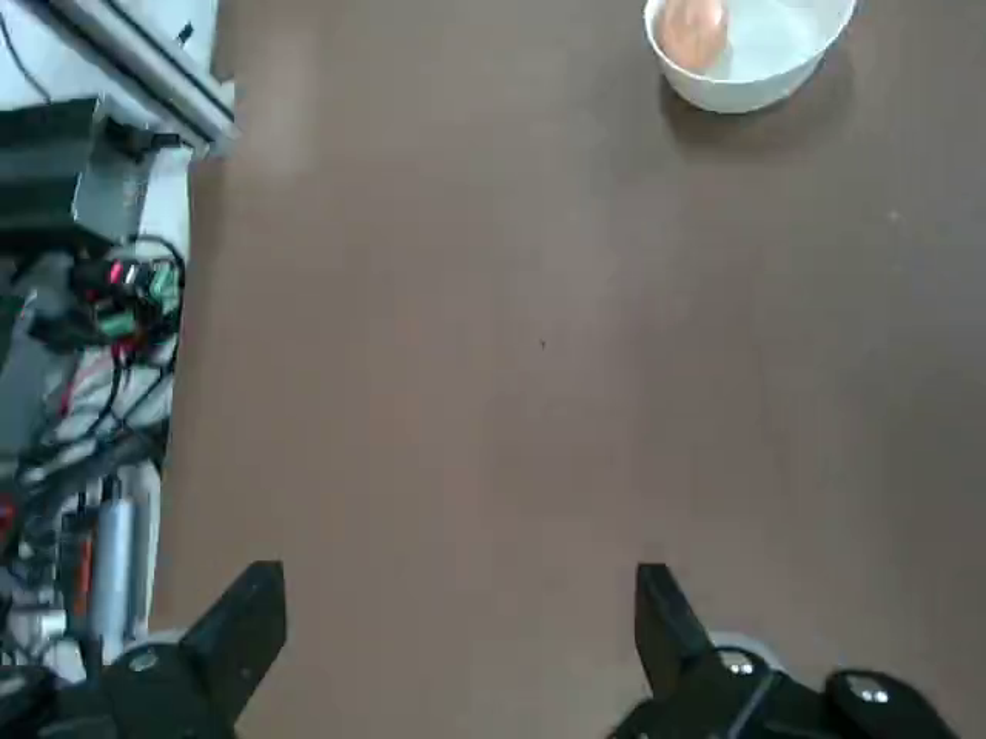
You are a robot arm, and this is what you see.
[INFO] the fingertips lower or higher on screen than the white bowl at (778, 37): lower
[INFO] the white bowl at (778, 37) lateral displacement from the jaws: 19 cm to the right
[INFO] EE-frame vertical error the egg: 25 cm up
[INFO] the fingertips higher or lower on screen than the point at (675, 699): higher
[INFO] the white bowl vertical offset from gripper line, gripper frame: 25 cm up
